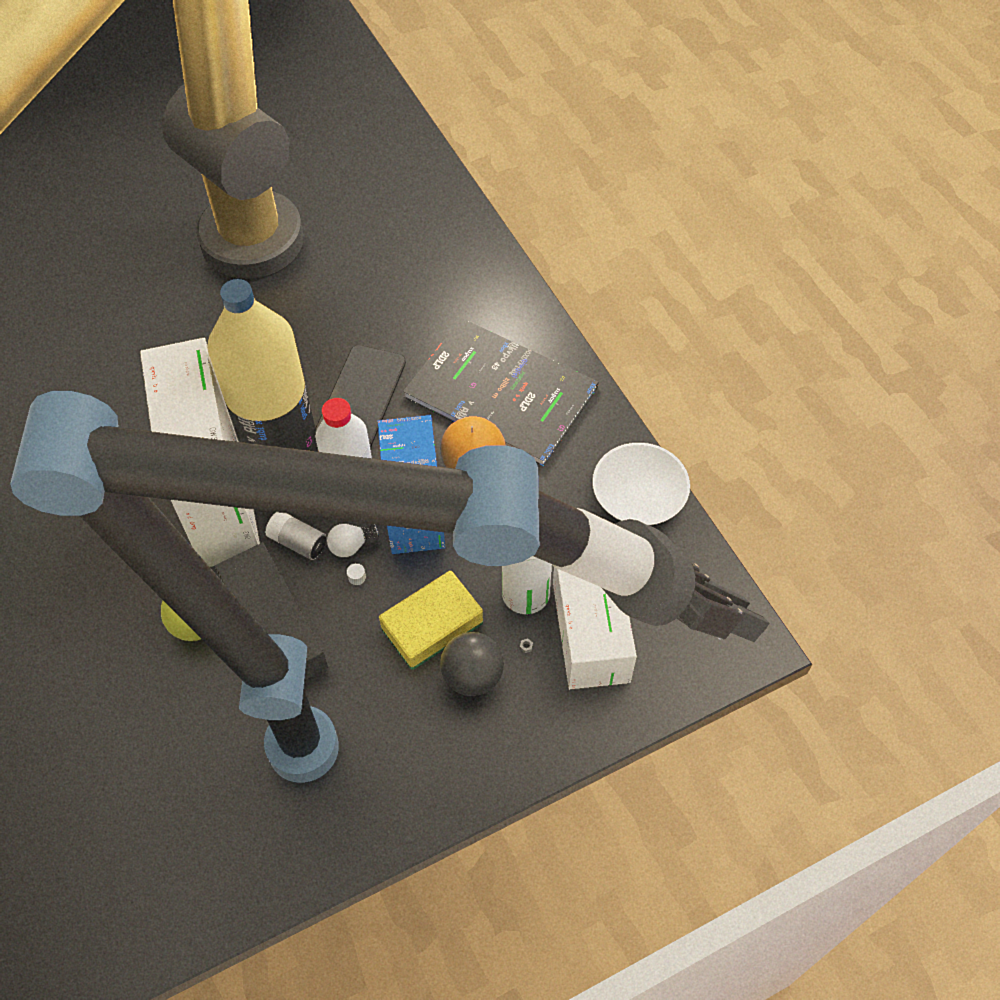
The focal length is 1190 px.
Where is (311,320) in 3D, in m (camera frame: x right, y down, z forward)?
(-0.243, -0.232, 1.538)

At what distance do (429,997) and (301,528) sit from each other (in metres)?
0.914

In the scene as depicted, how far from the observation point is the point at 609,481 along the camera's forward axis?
1.399 m

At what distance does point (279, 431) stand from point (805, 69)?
220.9cm

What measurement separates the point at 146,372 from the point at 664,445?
135.4 centimetres

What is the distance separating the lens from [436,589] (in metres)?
1.298

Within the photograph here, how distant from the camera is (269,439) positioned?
4.257ft

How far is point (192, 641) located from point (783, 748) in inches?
45.61

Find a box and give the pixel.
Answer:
(592, 634)

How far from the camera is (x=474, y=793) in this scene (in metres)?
1.214

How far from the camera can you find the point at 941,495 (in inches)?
91.81

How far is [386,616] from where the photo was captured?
50.45 inches

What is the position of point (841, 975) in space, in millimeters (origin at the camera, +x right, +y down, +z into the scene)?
(536, 747, 1873)

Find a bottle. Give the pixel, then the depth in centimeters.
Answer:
(260,373), 120.2 centimeters

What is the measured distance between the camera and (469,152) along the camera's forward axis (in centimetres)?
283.4

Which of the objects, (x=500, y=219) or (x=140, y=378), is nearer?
(x=140, y=378)

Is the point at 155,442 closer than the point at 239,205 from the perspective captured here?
Yes

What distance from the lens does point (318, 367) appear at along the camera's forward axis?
1.499 m

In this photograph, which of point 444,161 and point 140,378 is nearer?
point 140,378
